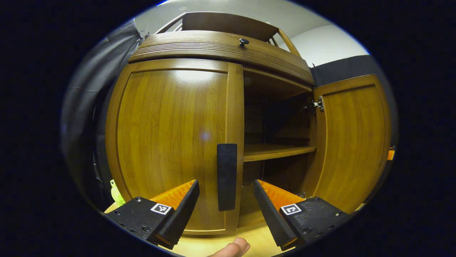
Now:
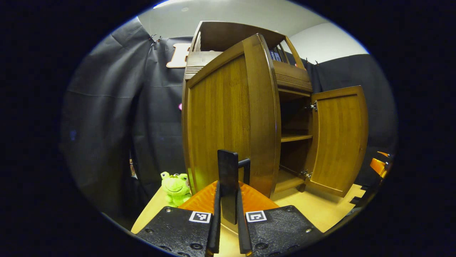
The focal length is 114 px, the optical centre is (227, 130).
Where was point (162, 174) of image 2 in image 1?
[111, 181]
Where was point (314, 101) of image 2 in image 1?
[319, 97]
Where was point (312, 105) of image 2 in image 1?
[315, 103]
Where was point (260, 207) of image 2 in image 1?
on the gripper
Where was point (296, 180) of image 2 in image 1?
hidden
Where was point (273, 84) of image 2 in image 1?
moved
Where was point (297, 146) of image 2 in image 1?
[291, 162]
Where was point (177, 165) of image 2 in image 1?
hidden
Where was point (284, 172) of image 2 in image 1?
hidden
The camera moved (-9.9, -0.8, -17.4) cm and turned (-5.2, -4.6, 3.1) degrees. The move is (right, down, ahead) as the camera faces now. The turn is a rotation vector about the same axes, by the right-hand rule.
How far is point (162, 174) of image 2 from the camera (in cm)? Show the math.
Same point in image 1: (111, 181)
Lens distortion: too large to triangulate
Depth ≈ 42.5 cm
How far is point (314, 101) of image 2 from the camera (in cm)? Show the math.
Same point in image 1: (319, 97)
Lens distortion: too large to triangulate
Depth ≈ 40.0 cm
